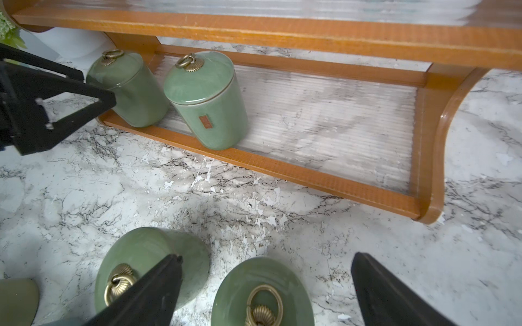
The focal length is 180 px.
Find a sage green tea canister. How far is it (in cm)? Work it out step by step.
Location: (202, 90)
Edges: (183, 119), (237, 80)
Apparent size = √((237 - 183)² + (119 - 80)²) = 67 px
Real size ≈ 7.0 cm
Distance from the camera = focal length · real size / apparent size = 180 · 7.0 / 67 = 18.8 cm
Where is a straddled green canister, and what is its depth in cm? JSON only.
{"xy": [118, 72], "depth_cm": 22.2}
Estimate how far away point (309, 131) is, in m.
0.27
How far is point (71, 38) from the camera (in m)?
0.29
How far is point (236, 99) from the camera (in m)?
0.21
